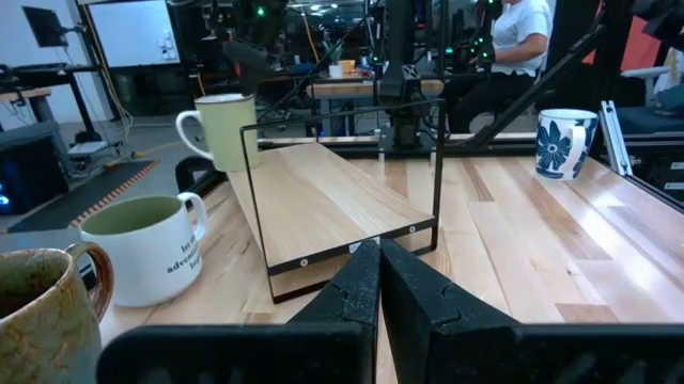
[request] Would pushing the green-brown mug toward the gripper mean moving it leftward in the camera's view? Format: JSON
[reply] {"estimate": "no"}
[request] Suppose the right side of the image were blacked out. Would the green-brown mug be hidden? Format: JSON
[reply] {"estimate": "no"}
